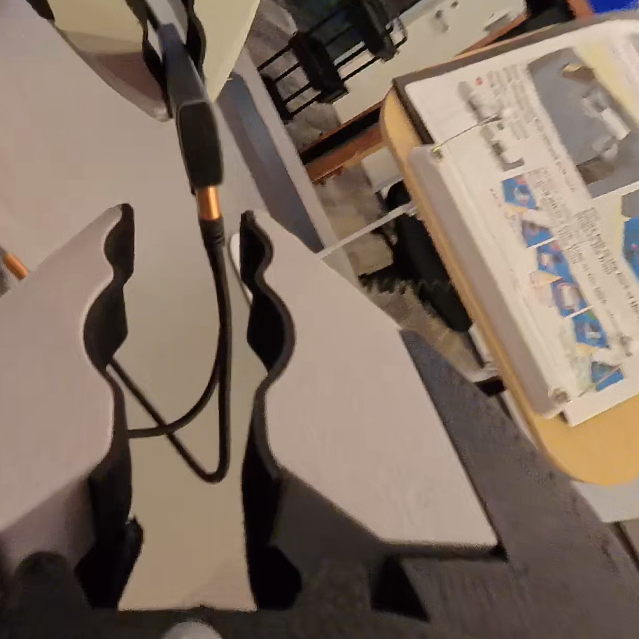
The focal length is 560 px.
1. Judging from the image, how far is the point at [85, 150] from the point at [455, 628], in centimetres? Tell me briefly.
That's roughly 37.0 centimeters.
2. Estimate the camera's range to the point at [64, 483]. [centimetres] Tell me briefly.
6.5 centimeters, roughly.
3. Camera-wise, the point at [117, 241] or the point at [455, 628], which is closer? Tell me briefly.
The point at [455, 628] is the nearer one.
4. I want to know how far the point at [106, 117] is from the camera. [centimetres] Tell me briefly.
It's roughly 39.2 centimeters from the lens.
